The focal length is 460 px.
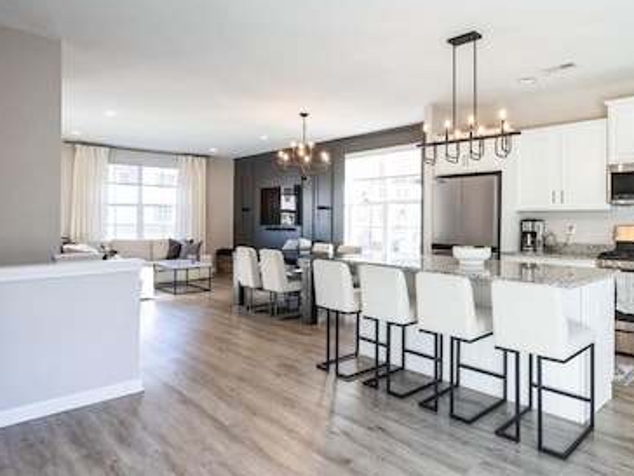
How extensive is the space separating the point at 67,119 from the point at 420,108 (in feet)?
16.8

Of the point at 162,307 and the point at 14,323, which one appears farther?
the point at 162,307

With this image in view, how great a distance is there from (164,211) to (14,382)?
24.9 feet

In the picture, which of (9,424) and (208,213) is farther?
(208,213)

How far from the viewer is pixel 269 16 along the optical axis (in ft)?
10.9

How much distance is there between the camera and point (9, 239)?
403cm

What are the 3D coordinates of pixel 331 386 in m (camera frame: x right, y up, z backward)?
(0.15, -1.12, -3.64)

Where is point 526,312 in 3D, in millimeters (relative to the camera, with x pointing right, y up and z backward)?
(1173, -416, -2400)

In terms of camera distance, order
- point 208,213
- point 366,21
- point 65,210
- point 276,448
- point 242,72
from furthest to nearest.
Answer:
point 208,213 → point 65,210 → point 242,72 → point 366,21 → point 276,448

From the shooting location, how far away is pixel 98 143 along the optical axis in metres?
9.84

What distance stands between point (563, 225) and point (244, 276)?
14.0 ft

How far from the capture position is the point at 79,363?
3.60m

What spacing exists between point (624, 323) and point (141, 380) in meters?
4.17

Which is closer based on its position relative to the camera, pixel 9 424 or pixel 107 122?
pixel 9 424

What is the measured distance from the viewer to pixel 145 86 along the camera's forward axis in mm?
5443

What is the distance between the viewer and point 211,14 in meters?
3.39

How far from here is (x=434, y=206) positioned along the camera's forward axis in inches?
223

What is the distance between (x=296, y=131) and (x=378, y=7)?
4.72 metres

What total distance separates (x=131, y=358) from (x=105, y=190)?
6876mm

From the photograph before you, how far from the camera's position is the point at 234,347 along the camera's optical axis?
15.9 ft

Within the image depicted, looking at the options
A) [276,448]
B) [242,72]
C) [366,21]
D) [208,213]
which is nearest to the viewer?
[276,448]

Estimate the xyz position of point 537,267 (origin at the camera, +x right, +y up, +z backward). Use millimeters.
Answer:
(1603, -215, -3098)

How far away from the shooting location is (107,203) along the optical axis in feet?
32.8
